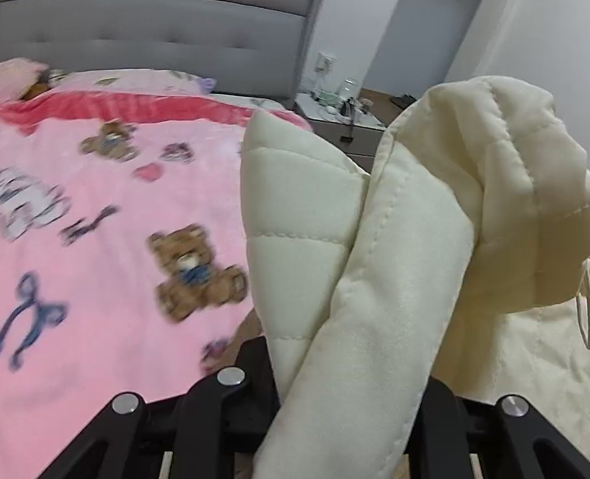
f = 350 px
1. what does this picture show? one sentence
A gripper's view of a bedroom, with cream quilted fabric up close and a bed with a pink cartoon-print blanket behind it.
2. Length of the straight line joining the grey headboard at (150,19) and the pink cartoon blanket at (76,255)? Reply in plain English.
The grey headboard at (150,19) and the pink cartoon blanket at (76,255) are 105.9 cm apart.
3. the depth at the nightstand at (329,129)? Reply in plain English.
The distance from the camera to the nightstand at (329,129) is 152.2 cm.
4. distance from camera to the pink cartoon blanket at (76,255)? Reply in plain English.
Relative to the camera, the pink cartoon blanket at (76,255) sits at a depth of 56.9 cm.
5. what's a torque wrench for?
Tightening fasteners to a set torque
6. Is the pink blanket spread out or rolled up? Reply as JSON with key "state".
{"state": "spread out"}
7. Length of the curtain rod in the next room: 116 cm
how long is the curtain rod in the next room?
The curtain rod in the next room is 116 cm long.
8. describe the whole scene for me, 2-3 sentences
A black two-jawed gripper is at the bottom of the frame, with a cream-coloured quilted fabric item right in front of it. Behind that is a bed with a pink blanket printed with teddy bears and a grey headboard. A small nightstand with some items on top stands beside the bed against a pale wall.
